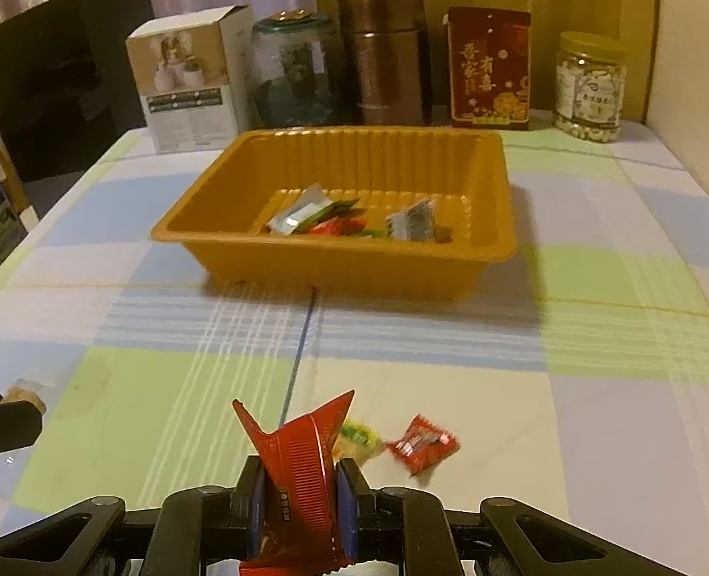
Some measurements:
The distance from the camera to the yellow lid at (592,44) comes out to 51.4 centimeters.
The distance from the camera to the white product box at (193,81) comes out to 56.5 centimeters.
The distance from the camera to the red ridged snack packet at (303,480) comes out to 12.6 centimeters.
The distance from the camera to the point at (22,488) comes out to 25.1 centimeters.
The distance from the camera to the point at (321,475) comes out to 12.6 centimeters.
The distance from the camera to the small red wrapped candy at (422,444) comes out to 25.9 centimeters.
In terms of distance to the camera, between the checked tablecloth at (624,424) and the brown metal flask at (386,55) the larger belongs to the brown metal flask.
